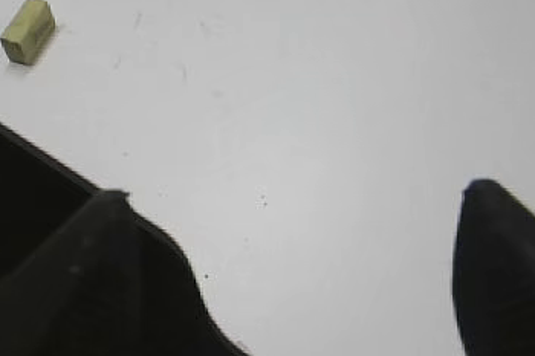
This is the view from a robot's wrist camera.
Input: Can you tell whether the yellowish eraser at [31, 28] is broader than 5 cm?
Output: nope
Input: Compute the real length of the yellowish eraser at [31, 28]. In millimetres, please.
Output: In real life, the yellowish eraser at [31, 28] is about 35 mm long.
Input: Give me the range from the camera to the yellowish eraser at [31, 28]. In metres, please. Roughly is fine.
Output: The yellowish eraser at [31, 28] has a depth from the camera of 0.41 m.
